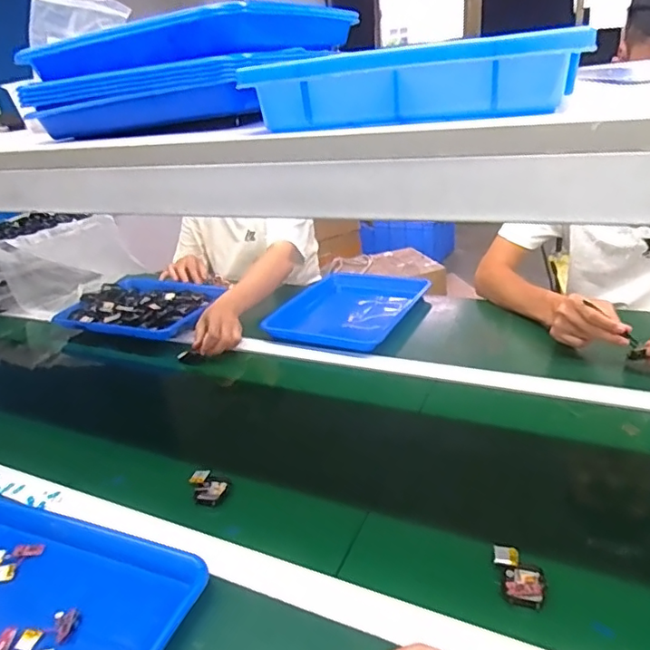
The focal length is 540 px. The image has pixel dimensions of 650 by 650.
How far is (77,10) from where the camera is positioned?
0.63m

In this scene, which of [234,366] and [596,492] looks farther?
[596,492]

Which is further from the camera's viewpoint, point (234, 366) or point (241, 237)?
point (241, 237)

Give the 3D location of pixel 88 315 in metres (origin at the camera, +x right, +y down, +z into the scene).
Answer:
(-0.498, -0.021, 1.128)

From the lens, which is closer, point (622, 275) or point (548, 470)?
point (622, 275)

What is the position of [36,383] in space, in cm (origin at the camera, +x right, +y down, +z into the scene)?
(-93.1, 18.6, 172.4)

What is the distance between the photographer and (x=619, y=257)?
101.5cm

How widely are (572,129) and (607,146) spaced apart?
20 millimetres

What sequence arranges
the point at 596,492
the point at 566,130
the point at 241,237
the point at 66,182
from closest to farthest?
the point at 566,130 < the point at 66,182 < the point at 596,492 < the point at 241,237

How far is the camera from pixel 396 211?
34.7 centimetres

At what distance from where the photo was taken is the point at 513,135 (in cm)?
30.7

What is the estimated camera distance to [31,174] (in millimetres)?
467

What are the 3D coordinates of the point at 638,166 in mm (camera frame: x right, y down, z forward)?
(162, -82, 288)

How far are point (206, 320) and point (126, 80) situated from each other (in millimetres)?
566

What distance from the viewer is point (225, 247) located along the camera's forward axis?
1.39 m

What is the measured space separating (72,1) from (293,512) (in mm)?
633

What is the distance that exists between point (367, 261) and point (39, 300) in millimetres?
1580

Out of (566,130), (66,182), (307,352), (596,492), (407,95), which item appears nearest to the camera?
(566,130)

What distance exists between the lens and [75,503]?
65.2cm

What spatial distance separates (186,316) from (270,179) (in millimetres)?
717

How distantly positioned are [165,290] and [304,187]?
2.905 feet

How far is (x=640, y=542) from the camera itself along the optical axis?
1.10m

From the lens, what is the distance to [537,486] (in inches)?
46.84
